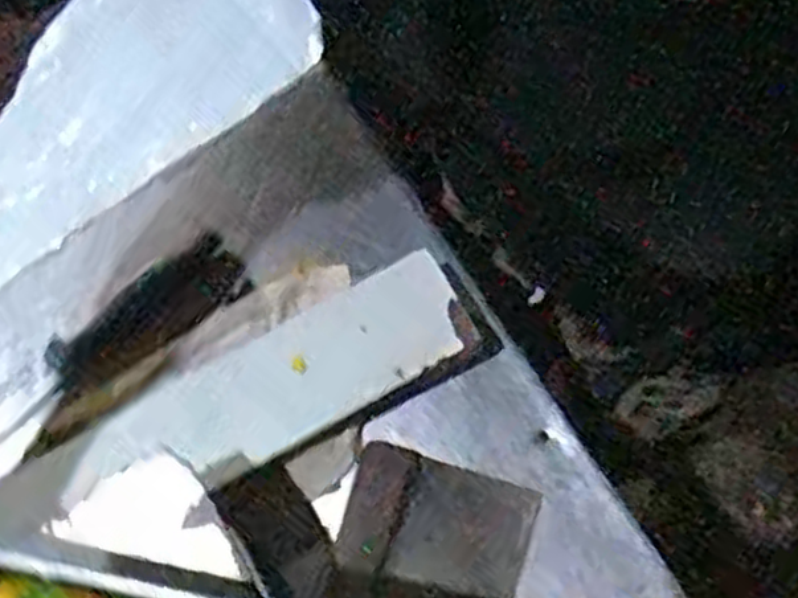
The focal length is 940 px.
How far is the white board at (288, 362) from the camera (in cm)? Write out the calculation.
Edge pixels: (99, 470), (456, 282)
Physical span ≈ 25.6 cm
Apparent span = √((456 − 99)² + (470 − 282)²) = 403 px
Distance from the camera = focal length × physical span ÷ apparent span = 940 × 25.6 ÷ 403 = 59.7 cm
